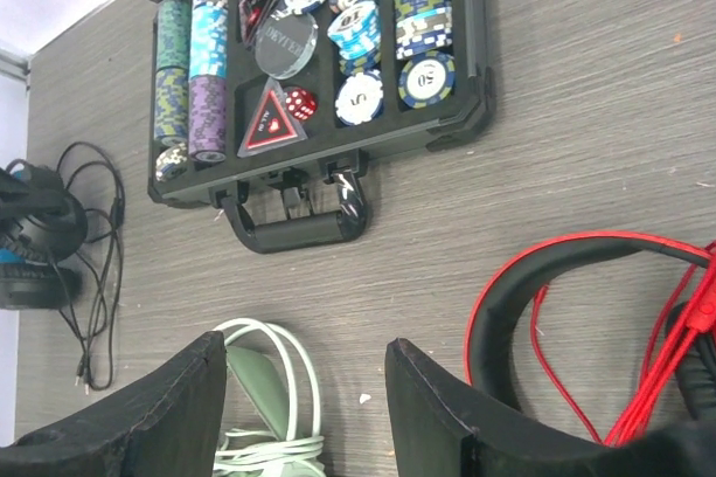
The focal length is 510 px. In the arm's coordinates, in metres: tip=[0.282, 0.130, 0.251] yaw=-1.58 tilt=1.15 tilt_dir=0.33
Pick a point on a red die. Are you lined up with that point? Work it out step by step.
Red die: pixel (298, 105)
Going straight down, the gripper lands at: (517, 360)
Gap right in the picture ≈ -0.138 m
Gap up in the picture ≈ 0.201 m
Picture right, in the arm's axes = (cos(yaw), sin(yaw)) = (cos(-1.58), sin(-1.58)) = (-0.009, -1.000)
Picture up, in the arm's axes = (-sin(yaw), cos(yaw)) = (1.000, -0.009)
Move = gap right * picture right + gap up * picture up = -0.138 * (-0.009, -1.000) + 0.201 * (1.000, -0.009) = (0.202, 0.136) m
Goal = tip + move = (0.282, 0.130) + (0.202, 0.136) = (0.484, 0.266) m
Length of the move = sqrt(0.202^2 + 0.136^2) = 0.244 m
Lined up (within 0.02 m)? 0.244 >= 0.02, so no
